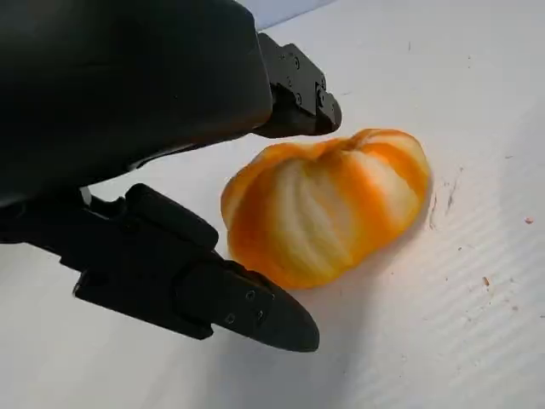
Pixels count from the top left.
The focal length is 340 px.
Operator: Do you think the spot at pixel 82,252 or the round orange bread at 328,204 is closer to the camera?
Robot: The spot at pixel 82,252
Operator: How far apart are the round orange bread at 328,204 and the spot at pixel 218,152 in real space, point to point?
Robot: Approx. 0.189m
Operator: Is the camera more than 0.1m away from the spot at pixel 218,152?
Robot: Yes
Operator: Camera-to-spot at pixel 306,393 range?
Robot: Approx. 0.130m
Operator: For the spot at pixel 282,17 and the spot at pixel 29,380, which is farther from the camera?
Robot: The spot at pixel 282,17
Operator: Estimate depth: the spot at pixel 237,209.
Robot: Approx. 0.159m
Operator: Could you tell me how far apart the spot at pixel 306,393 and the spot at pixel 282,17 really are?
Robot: Approx. 0.525m
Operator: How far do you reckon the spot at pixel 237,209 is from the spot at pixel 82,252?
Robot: Approx. 0.087m
